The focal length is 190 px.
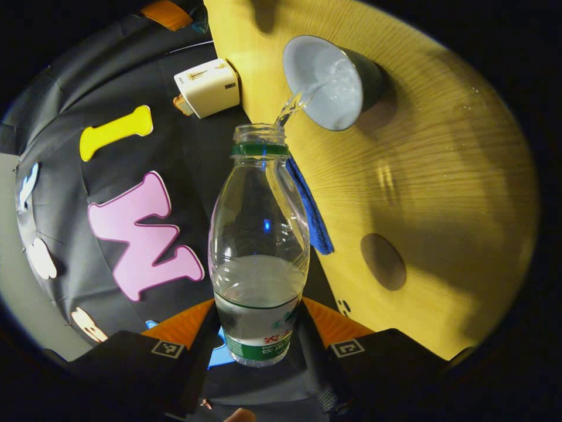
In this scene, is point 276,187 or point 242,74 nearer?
point 276,187

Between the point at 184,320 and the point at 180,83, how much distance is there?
52.1 centimetres

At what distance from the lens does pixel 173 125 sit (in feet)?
1.54

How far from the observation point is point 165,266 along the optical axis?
41.9cm

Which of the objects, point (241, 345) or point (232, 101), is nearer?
point (241, 345)

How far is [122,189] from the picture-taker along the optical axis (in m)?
0.41

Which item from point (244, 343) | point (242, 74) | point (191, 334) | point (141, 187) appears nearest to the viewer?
point (191, 334)

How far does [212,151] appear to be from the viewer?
50.2 cm

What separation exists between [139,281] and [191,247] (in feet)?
0.70

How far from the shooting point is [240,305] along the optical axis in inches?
3.66

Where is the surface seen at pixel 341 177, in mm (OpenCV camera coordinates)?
(74, -46, 223)

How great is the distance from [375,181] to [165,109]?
65.8 cm

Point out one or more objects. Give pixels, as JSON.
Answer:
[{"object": "open teacup", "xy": [331, 82]}, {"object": "round brown coaster", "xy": [383, 262]}, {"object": "clear water bottle", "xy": [258, 234]}]

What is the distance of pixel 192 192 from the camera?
0.47m

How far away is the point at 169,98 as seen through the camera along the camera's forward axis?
0.46 metres

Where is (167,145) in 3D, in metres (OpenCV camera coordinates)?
(-0.331, -0.228, 0.461)

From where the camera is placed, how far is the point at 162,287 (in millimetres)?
411

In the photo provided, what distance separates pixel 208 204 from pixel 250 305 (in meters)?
0.43
